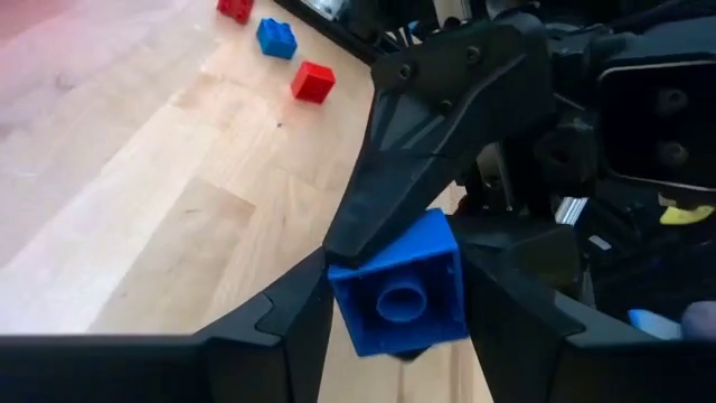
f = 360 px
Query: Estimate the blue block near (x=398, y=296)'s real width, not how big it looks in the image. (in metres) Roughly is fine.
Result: 0.03 m
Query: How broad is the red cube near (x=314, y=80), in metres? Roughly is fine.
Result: 0.03 m
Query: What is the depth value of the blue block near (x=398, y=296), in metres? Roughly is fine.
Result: 0.10 m
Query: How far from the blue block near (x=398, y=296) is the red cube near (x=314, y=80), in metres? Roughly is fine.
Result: 0.29 m
